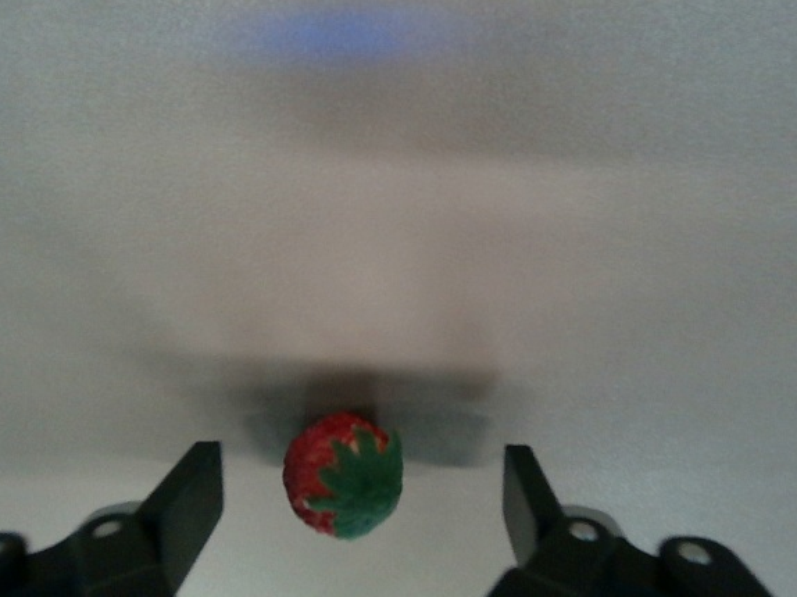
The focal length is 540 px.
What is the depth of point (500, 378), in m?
0.151
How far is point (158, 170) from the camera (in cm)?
12.2
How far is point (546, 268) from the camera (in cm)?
13.4
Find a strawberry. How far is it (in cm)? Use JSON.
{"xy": [342, 465], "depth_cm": 13.7}
